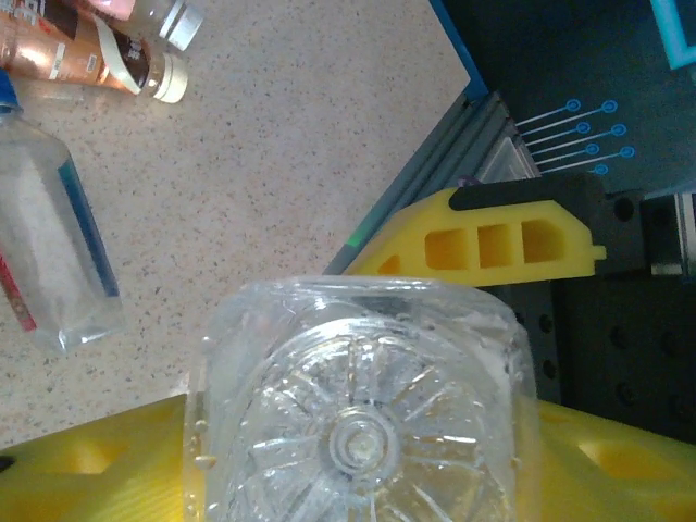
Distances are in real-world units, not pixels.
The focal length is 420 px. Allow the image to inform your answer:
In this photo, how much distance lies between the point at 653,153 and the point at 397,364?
64.8 cm

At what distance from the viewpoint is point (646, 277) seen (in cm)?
10.9

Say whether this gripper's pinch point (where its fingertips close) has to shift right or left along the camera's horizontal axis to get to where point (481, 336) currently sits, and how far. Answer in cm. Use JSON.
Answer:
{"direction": "right", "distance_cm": 2.2}

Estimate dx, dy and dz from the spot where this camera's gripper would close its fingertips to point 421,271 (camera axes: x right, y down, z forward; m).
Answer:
(0.017, -0.032, 0.012)

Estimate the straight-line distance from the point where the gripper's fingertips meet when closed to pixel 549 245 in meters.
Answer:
0.064

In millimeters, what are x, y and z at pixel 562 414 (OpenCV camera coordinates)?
(40, 28, 77)

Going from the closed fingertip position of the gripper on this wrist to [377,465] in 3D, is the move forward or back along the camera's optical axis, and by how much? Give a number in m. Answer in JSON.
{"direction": "back", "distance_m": 0.025}

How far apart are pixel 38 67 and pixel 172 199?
11.1 cm

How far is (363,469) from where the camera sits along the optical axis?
68 millimetres

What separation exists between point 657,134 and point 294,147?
1.552 feet

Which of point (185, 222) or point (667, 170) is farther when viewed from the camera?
point (667, 170)

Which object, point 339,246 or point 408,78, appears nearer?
point 339,246

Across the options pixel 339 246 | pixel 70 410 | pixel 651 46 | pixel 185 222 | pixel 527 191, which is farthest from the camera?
pixel 651 46

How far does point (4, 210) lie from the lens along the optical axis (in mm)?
257

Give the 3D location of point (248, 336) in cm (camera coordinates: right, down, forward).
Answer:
(-1.7, 1.3, 7.3)

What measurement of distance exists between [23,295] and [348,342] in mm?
228

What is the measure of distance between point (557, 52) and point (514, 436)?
592 millimetres

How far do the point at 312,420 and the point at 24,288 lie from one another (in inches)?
8.81

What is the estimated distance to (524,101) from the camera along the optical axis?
0.597 meters

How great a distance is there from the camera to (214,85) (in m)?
0.346

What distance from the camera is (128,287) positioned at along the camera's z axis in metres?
0.297

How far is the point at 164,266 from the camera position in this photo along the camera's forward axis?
1.025 feet

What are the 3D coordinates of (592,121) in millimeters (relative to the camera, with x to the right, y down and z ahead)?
(330, -188, 567)

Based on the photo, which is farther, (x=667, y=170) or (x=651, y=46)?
(x=667, y=170)

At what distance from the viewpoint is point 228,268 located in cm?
34.4

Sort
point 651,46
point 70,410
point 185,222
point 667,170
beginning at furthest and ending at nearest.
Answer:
point 667,170 → point 651,46 → point 185,222 → point 70,410

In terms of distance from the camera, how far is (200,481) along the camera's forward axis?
0.069 metres
